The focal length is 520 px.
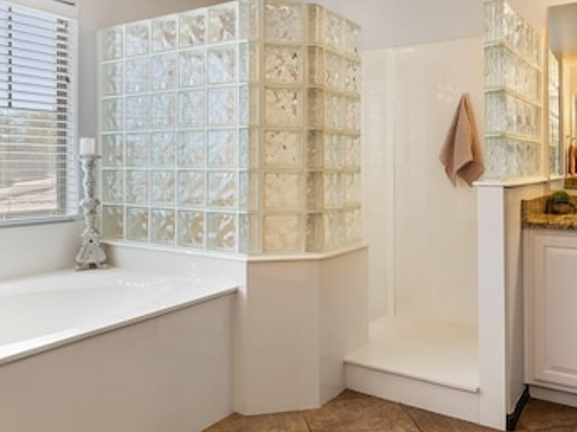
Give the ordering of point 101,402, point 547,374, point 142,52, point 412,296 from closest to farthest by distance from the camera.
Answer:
point 101,402 < point 547,374 < point 142,52 < point 412,296

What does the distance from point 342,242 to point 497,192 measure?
2.90 feet

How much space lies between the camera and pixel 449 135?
3.33 meters

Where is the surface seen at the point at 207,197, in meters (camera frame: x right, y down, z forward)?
(-0.41, -0.10, 2.71)

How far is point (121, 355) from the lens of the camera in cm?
212

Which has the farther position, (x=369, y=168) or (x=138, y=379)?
(x=369, y=168)

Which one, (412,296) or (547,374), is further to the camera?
(412,296)

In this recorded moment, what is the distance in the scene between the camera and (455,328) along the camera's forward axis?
11.0ft

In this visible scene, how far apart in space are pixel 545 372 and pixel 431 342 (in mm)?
719

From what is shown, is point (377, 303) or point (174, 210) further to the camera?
point (377, 303)

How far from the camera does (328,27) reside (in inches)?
103

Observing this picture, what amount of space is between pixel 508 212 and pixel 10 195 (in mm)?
2489

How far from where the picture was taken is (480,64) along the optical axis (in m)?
3.17

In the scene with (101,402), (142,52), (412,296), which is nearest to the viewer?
(101,402)

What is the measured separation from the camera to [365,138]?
3740 mm

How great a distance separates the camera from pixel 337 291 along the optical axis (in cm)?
270

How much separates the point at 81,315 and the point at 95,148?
953 mm

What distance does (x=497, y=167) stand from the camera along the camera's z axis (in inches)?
89.8

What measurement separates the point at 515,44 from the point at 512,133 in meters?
0.44

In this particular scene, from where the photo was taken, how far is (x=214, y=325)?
2.49 metres

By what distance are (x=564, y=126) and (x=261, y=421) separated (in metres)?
2.27

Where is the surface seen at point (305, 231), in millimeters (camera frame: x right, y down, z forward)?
(92, 70, 2603)

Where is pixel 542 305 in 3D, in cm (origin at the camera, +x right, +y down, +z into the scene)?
(124, 43, 246)
